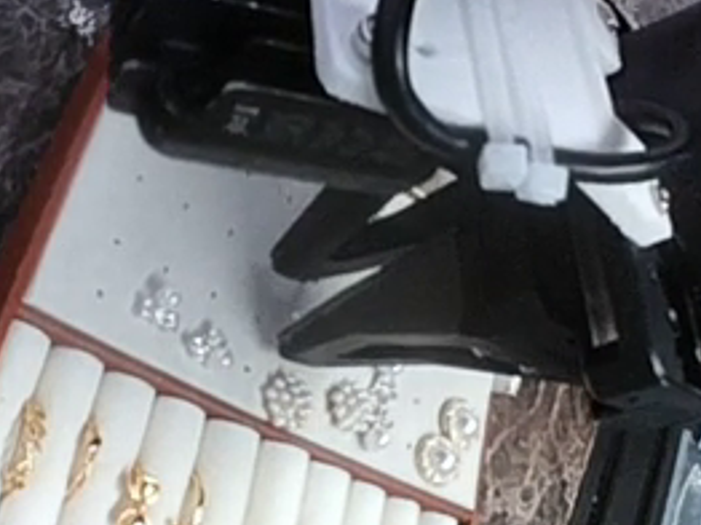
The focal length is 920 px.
Distance from camera: which is greater, point (568, 22) or point (472, 502)?
Point (472, 502).

Distance from camera: which is greater, point (565, 215) or point (177, 475)?
Point (177, 475).

Depth to point (17, 392), please.
190 mm.

From this vantage point, how far off is point (46, 523)?
186 mm.

Point (193, 515) — depth?
208 mm.

Could you work out the distance between point (472, 502) and point (46, 523)?
131 mm.

